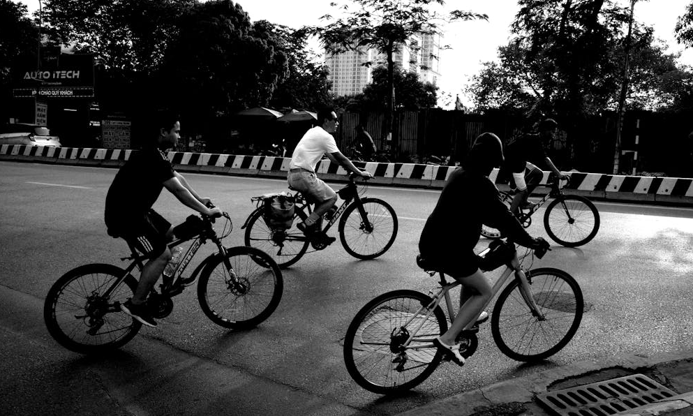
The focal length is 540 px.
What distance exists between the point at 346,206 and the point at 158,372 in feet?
11.6

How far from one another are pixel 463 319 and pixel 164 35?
3459cm

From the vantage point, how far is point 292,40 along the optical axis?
45.5 metres

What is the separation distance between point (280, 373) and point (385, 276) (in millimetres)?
2565

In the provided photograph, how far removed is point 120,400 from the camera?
331 cm

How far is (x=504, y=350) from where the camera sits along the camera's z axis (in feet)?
12.8

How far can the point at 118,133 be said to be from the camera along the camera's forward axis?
91.6ft

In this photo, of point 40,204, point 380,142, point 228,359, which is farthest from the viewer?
point 380,142

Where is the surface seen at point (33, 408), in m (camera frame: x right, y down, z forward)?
(-1.85, 1.19, 3.18)

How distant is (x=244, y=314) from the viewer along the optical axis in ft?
15.0

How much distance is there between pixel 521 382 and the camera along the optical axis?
3.49 metres

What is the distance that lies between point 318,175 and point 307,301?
1163 cm

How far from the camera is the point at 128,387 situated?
3494 millimetres

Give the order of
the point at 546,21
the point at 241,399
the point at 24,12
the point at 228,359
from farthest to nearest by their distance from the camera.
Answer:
the point at 24,12
the point at 546,21
the point at 228,359
the point at 241,399

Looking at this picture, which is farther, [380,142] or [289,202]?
[380,142]

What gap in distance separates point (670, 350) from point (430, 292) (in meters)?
2.13

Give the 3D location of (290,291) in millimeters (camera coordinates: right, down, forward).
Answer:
(-576, 860, 5549)

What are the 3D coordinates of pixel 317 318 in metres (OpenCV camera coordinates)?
(-0.26, 0.98, 4.77)

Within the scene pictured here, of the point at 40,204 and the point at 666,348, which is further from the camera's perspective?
the point at 40,204

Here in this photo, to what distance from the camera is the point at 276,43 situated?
1316 inches

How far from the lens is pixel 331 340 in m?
4.30

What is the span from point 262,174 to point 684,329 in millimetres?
14401

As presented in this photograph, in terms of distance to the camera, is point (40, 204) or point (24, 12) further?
point (24, 12)
